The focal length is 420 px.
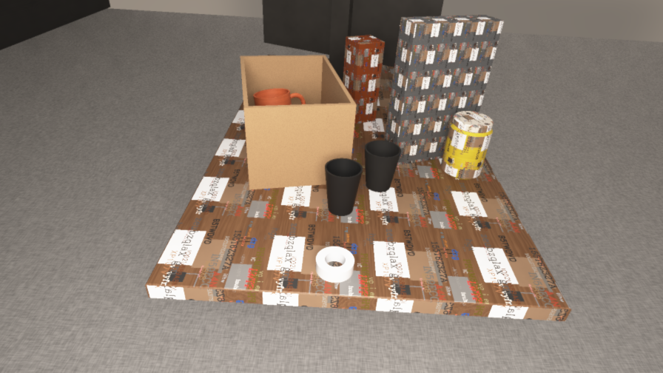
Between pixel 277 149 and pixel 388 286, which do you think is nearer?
pixel 388 286

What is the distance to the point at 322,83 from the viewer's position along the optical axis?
3.338ft

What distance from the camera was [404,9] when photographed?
1.135m

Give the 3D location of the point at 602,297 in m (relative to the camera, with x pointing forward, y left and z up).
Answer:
(1.525, -0.995, -0.408)

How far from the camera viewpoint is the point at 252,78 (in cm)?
98.5

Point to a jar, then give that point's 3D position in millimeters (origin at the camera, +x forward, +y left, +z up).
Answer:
[467, 144], at (832, -272, 84)

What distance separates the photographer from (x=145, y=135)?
238.2 centimetres

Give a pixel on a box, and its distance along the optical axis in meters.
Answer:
(437, 79), 0.831 meters

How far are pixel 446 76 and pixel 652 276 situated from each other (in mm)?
1423

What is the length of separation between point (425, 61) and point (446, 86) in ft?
0.264

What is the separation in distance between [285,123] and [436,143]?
361mm

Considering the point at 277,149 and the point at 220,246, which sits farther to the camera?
the point at 277,149

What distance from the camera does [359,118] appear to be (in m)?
1.078

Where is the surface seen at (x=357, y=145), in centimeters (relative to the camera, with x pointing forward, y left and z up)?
(98.5, -6.0, 9.7)

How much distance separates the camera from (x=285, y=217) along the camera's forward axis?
2.442 ft

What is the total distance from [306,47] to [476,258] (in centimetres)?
89.9

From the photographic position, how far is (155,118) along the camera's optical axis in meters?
2.564

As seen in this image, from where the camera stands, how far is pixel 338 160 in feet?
2.462
